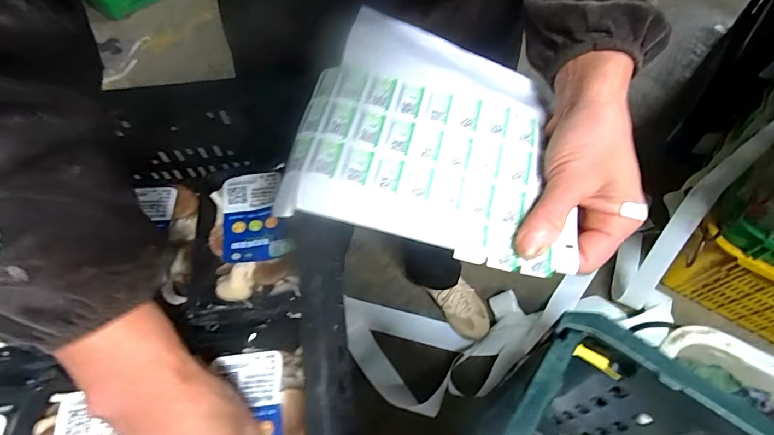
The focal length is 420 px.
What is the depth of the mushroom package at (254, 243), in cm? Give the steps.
Endpoints: (235, 177), (249, 298)
True size ≈ 12.7 cm
Apparent size = sqrt((249 - 235)^2 + (298 - 177)^2) = 122 px
Distance = focal length * true size / apparent size = 420 * 12.7 / 122 = 43.7 cm
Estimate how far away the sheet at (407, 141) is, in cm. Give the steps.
Endpoints: (281, 180), (578, 251)
True size ≈ 20.4 cm
Apparent size = sqrt((578 - 281)^2 + (251 - 180)^2) = 305 px
Distance = focal length * true size / apparent size = 420 * 20.4 / 305 = 28.1 cm
